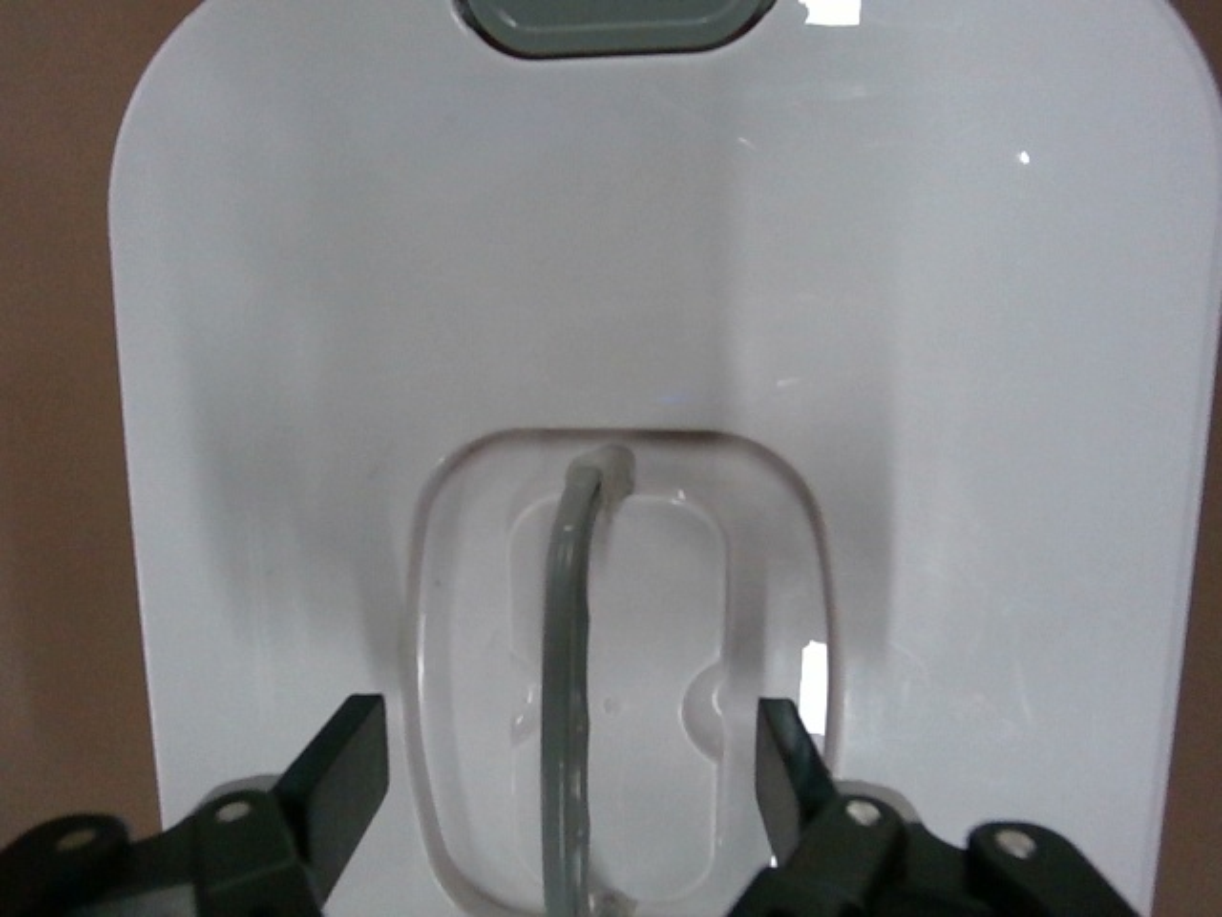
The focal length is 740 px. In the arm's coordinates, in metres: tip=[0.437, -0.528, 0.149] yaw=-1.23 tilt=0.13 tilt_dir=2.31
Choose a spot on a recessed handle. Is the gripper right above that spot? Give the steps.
Recessed handle: pixel (568, 631)
Spot straight below the gripper: (570, 746)
Gap right in the image: about 0.001 m
Gap up in the image: about 0.028 m
Image right, in the arm's axes = (cos(yaw), sin(yaw)) = (cos(-1.23), sin(-1.23)) = (0.334, -0.942)
Image up, in the arm's axes = (-sin(yaw), cos(yaw)) = (0.942, 0.334)
Move = gap right * image right + gap up * image up = 0.001 * (0.334, -0.942) + 0.028 * (0.942, 0.334) = (0.027, 0.008) m
Target = tip + move = (0.437, -0.528) + (0.027, 0.008) = (0.464, -0.520) m
Length of the move = sqrt(0.027^2 + 0.008^2) = 0.028 m
Lined up (within 0.02 m)? 0.028 >= 0.02, so no
